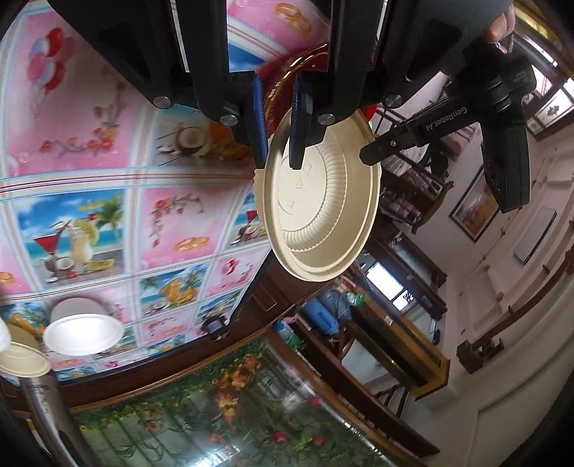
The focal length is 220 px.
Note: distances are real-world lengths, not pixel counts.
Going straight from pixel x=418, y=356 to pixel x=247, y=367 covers 1.70m.
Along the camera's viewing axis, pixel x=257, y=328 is 1.36m out.
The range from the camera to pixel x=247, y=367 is 1.15m.
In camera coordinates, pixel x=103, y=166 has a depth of 0.14m.
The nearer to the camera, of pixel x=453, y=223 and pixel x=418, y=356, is pixel x=418, y=356.
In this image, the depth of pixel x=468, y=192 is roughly 3.34m.
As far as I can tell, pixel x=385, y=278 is 3.91m from the camera.
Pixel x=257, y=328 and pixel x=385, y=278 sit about 3.40m from each other.
